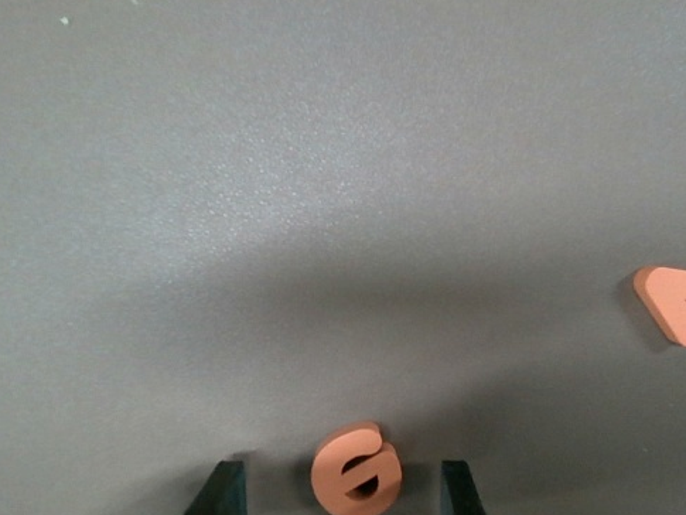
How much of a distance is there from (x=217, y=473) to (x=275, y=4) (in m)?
0.130

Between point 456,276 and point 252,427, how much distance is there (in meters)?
0.073

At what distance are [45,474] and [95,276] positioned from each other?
0.194ft

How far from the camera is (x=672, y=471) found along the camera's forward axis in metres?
0.157

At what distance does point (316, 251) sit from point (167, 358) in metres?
0.052

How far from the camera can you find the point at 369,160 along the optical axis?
157 mm

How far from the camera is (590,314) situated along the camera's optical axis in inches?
6.17

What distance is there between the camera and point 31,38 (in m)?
0.157

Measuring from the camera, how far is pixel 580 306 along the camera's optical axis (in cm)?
15.7

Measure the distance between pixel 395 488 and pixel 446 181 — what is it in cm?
8.9

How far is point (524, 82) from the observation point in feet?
0.511

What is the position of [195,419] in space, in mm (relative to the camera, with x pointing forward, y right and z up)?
(158, -42, -47)

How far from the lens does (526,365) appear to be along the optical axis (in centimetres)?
15.7

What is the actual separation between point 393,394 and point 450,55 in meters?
0.098

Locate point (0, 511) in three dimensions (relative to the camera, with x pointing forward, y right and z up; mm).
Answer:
(160, -98, -73)

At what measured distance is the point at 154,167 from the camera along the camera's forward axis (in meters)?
0.157

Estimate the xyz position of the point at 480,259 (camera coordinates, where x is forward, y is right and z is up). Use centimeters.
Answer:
(15.7, 4.0, -0.1)

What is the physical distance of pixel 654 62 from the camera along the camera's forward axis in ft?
0.510
